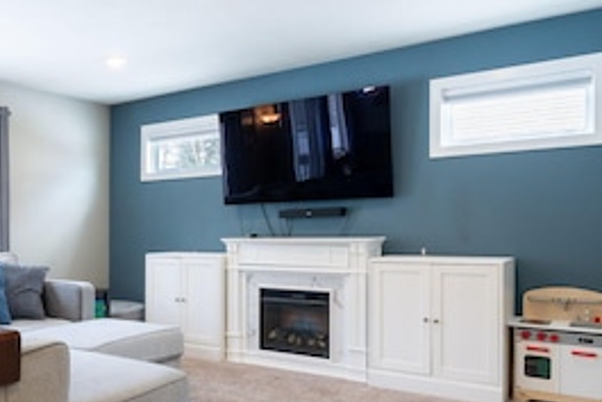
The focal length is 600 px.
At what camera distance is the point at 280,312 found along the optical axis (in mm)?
4998

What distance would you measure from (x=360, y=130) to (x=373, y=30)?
2.46 feet

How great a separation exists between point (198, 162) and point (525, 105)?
9.08 ft

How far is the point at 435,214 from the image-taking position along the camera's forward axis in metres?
4.79

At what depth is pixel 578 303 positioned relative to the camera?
4.33 m

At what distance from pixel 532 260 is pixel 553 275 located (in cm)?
16

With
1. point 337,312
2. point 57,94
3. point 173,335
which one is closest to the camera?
point 173,335

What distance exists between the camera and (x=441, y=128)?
4.84 meters

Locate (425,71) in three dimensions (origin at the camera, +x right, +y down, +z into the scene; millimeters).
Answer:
(850, -924, 4899)

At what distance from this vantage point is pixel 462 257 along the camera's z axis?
443cm

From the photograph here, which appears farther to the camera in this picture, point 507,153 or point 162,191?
point 162,191

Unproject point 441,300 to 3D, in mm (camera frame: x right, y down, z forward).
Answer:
(897, 694, 4312)

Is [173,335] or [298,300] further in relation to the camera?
[298,300]

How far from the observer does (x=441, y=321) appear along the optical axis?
169 inches

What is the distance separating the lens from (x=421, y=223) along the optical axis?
190 inches

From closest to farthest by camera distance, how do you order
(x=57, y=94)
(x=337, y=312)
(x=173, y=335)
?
(x=173, y=335) < (x=337, y=312) < (x=57, y=94)

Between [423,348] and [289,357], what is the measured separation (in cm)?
108

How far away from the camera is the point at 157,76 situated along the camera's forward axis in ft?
17.4

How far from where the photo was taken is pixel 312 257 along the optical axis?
15.8ft

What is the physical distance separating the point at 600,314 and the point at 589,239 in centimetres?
48

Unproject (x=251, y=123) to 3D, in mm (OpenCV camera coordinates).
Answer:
(-474, -651, 5342)

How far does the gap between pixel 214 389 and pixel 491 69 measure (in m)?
2.94
